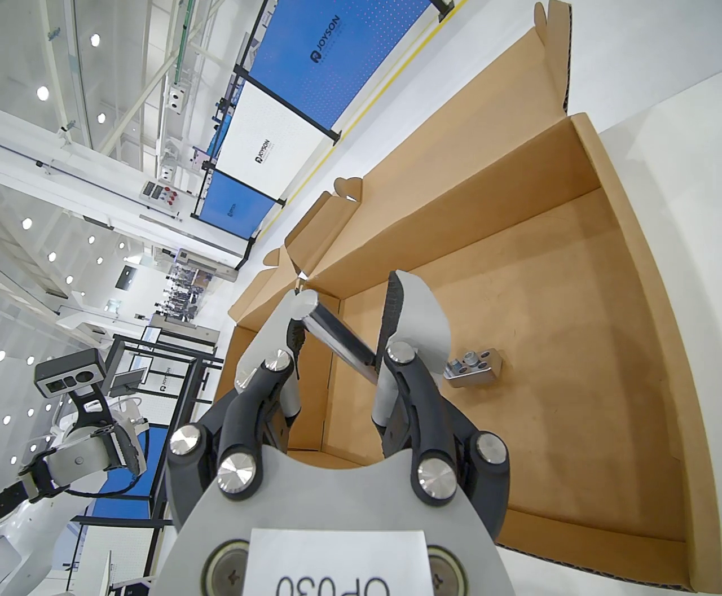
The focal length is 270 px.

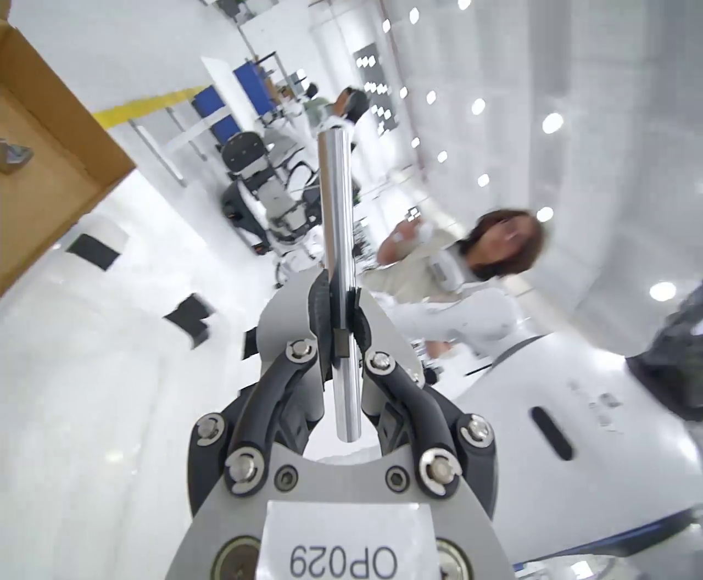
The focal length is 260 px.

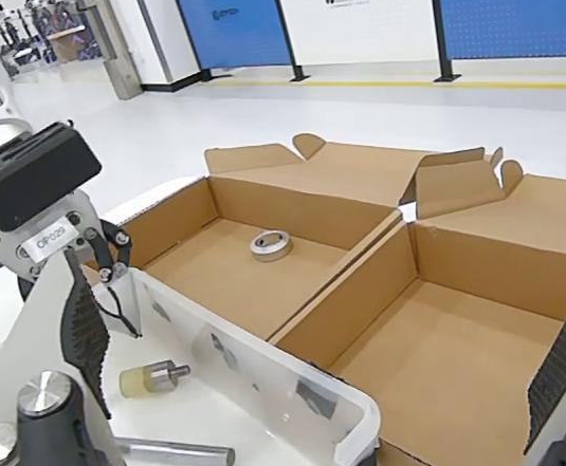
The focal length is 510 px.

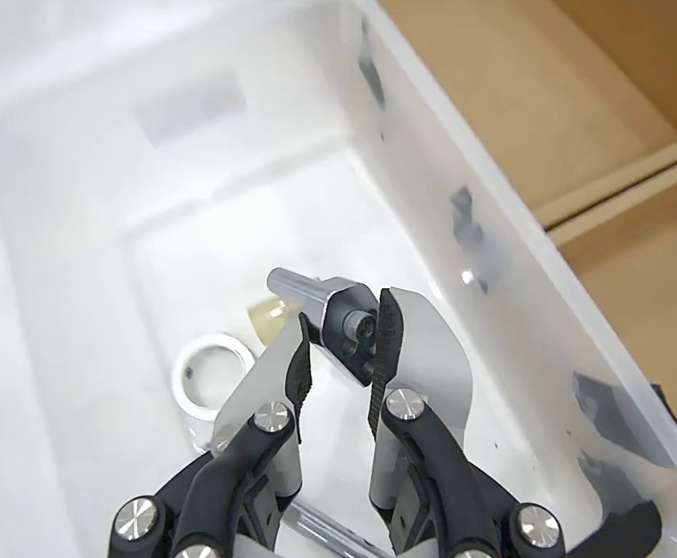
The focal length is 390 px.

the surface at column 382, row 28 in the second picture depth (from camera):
478.7 centimeters
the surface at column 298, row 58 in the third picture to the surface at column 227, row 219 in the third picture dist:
335.4 centimeters
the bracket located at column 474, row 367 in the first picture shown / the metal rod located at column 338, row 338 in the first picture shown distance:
12.9 centimeters
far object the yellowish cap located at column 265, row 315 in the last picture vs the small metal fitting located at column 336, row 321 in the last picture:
the yellowish cap
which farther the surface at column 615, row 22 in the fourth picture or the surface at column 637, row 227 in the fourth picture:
the surface at column 615, row 22 in the fourth picture
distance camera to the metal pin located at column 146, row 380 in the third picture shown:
47.1 centimeters
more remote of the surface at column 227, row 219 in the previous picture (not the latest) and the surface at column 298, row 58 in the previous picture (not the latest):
the surface at column 298, row 58 in the previous picture (not the latest)
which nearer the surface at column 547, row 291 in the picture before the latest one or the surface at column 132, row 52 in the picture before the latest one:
the surface at column 547, row 291 in the picture before the latest one
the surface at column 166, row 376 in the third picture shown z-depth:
46.8 centimeters
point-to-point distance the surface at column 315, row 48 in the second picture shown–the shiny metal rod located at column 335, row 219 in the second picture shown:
661.2 centimeters
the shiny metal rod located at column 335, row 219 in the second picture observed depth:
11.4 centimeters
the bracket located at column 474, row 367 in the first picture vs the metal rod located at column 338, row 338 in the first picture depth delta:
8.1 centimeters
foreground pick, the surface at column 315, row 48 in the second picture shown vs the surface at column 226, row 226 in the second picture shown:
the surface at column 226, row 226 in the second picture shown
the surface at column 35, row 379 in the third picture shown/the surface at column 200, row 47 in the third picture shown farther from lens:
the surface at column 200, row 47 in the third picture shown
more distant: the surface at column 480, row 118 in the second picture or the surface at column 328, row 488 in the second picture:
the surface at column 480, row 118 in the second picture
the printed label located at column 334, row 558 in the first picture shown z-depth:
4.5 centimeters
